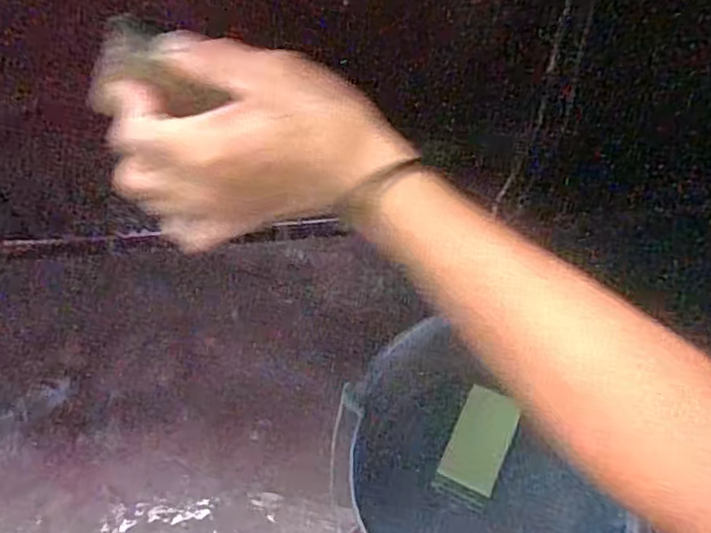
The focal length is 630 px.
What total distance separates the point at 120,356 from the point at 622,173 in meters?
0.61

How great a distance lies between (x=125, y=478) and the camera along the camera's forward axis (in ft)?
2.26

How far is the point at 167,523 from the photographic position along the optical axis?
2.184ft

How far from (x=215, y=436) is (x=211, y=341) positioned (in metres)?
0.13

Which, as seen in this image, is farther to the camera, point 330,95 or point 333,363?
point 333,363

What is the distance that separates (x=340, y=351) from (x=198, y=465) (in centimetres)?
21.8

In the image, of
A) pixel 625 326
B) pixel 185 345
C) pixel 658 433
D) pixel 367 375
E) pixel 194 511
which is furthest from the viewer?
pixel 185 345

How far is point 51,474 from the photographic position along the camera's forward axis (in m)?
0.69

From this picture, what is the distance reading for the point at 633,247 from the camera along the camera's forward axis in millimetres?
435

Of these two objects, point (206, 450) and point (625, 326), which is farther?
point (206, 450)

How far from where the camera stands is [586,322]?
0.32 m

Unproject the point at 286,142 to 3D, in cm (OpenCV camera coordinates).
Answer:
(-3.5, -6.2, 31.6)

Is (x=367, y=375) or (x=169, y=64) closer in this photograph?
(x=169, y=64)

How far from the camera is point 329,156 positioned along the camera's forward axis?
0.32m

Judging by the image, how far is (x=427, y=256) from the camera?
1.058ft

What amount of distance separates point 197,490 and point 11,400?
0.26 meters

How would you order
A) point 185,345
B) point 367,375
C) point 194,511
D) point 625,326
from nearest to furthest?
point 625,326
point 367,375
point 194,511
point 185,345

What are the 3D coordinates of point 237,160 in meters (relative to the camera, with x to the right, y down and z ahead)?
(-0.059, -0.053, 0.314)

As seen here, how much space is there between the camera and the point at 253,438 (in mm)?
725

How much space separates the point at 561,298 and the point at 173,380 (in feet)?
1.84

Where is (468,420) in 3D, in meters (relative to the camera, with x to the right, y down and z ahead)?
(0.101, 0.138, 0.577)

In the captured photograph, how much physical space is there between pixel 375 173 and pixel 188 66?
118 millimetres

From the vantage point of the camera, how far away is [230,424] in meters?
0.73
